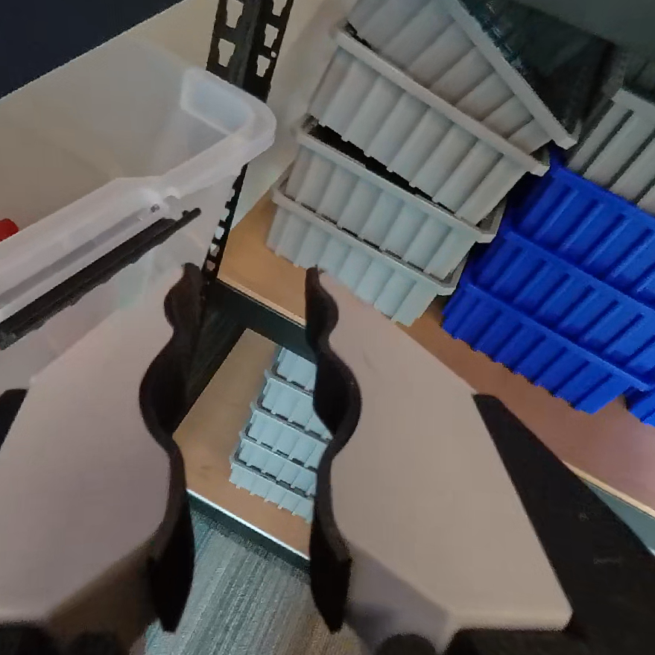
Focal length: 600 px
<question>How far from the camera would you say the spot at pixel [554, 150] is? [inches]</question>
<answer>28.3 inches</answer>
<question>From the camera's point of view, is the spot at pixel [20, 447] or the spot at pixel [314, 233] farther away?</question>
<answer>the spot at pixel [314, 233]</answer>
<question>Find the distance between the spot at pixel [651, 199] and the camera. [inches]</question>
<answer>26.9 inches</answer>
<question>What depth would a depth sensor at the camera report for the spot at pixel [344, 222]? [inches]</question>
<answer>31.2 inches</answer>
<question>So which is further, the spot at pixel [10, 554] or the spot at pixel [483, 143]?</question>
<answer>the spot at pixel [483, 143]</answer>
